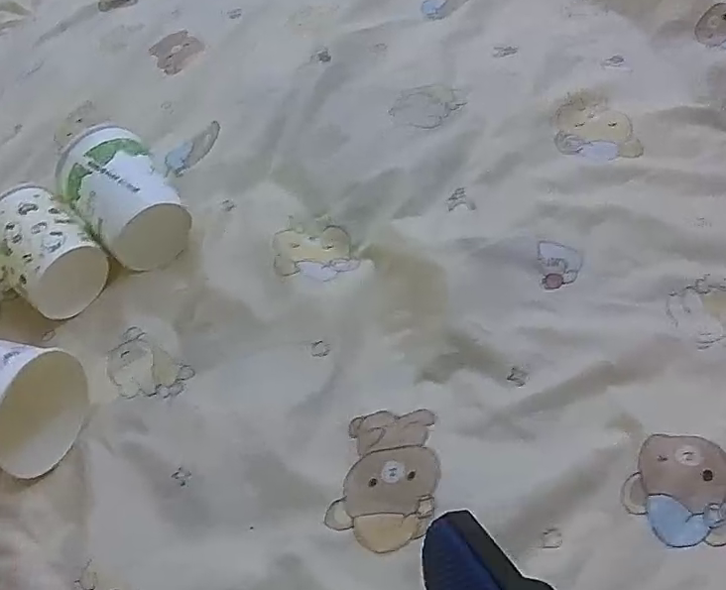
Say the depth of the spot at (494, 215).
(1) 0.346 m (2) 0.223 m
1

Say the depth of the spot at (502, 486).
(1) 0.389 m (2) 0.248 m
2

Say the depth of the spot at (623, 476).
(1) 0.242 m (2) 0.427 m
1

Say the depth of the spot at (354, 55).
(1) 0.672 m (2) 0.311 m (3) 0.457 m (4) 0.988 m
3

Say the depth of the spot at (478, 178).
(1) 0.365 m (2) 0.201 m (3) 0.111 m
1

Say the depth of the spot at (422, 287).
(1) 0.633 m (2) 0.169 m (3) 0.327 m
3

